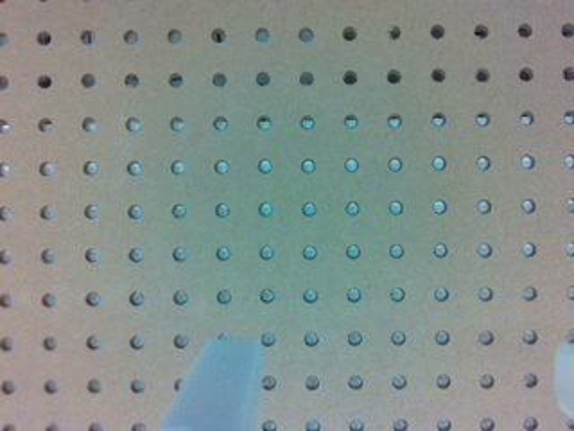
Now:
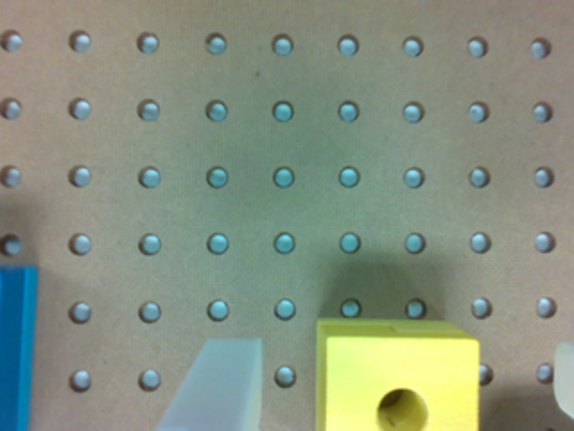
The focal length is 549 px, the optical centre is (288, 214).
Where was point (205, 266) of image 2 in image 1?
out of view
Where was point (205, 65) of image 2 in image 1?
[522, 395]
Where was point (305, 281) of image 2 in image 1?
out of view
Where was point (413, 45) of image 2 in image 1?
out of view
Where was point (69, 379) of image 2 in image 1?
out of view
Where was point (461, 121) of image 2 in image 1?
out of view
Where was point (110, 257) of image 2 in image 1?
out of view
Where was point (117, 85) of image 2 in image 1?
[466, 409]
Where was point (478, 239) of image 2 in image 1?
out of view
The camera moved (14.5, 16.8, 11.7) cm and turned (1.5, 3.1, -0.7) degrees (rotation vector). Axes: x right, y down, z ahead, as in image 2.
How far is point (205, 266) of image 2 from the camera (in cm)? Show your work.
Match in image 1: out of view, so can't triangulate
Depth by eye ~ 20.1 cm
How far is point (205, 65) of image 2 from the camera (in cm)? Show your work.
Match in image 1: (522, 395)
Lens distortion: small
With the camera's turn undone = (522, 395) rotated by (-1.5, -3.1, 0.7) degrees = (487, 410)
Shift in y = 410 - 65 = 345 px
Pixels from centre = 410 - 214 = 196 px
Depth = (focal length * move down - pixels from centre * move ahead) / shift = (549 * 16.8 - 196 * 11.7) / 345 = (9223.2 - 2293.2) / 345 = 6930 / 345 = 20.1 cm
